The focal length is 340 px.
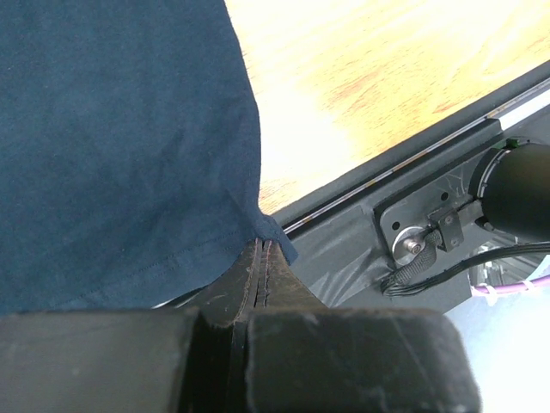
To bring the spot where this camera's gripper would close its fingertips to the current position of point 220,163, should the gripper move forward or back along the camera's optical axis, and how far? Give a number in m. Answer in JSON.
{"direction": "forward", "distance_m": 0.036}

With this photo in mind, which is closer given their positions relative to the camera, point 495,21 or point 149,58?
point 149,58

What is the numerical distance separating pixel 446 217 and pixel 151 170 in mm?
191

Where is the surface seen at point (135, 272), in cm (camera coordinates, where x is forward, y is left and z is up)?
(18.9, 8.0, -3.4)

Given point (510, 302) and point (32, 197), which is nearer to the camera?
point (32, 197)

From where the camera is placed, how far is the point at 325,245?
0.731 ft

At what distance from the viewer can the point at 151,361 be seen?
1.22 inches

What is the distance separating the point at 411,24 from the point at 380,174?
0.294 ft

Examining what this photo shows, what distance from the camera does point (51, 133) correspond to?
158 mm

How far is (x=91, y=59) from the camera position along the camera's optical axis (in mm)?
155

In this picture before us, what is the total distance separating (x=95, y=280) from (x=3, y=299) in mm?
44

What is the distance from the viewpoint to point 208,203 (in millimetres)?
191

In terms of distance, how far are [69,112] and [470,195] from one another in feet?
0.810

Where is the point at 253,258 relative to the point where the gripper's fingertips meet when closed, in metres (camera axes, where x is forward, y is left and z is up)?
(-0.031, 0.003, 0.000)

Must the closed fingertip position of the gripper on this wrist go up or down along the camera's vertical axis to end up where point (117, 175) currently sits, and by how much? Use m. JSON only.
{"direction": "up", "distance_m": 0.035}

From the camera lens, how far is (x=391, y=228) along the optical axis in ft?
0.746

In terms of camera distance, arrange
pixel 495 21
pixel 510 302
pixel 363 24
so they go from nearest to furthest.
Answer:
pixel 363 24 → pixel 495 21 → pixel 510 302

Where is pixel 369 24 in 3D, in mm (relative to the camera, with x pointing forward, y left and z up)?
(187, -52, 105)

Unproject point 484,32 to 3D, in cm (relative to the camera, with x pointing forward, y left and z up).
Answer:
(20.8, -12.9, 11.2)

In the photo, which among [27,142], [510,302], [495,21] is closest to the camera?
[27,142]

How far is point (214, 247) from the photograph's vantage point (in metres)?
0.199

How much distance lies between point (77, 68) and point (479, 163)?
245mm

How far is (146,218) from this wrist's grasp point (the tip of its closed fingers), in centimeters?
7.4

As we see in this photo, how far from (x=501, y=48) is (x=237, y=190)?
193 mm

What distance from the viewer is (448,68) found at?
0.208 metres

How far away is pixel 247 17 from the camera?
0.553 feet

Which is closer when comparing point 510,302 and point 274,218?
point 274,218
